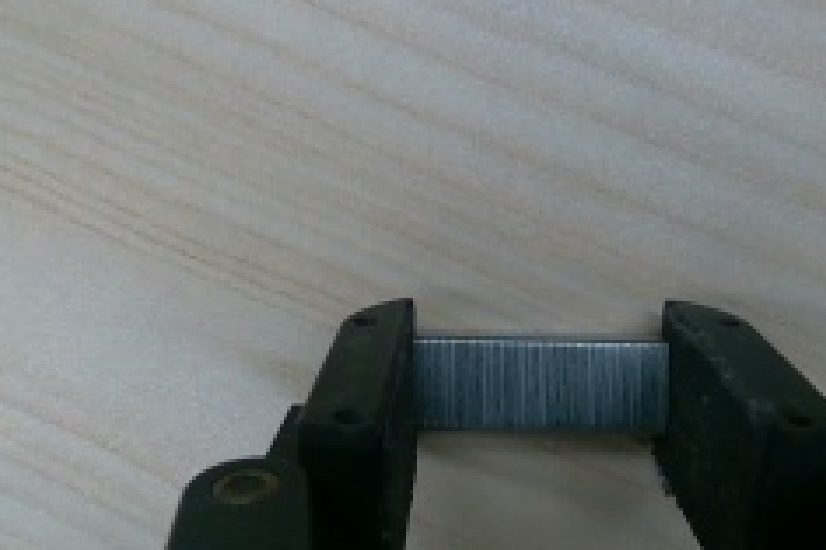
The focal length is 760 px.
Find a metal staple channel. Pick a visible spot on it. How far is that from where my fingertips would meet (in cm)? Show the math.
Where the fingertips would meet: pixel (531, 359), depth: about 11.2 cm
Metal staple channel: pixel (505, 383), depth: about 8.9 cm
Forward = object depth - fingertip depth = 8.9 - 11.2 = -2.3 cm
Right of the fingertips: about -0.5 cm
Down from the fingertips: about 0.1 cm
Straight-line distance = sqrt(forward^2 + right^2 + down^2) = sqrt((-2.3)^2 + (-0.5)^2 + 0.1^2) = 2.4 cm
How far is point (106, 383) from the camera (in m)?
0.112
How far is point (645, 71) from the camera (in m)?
0.109
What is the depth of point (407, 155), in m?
0.110
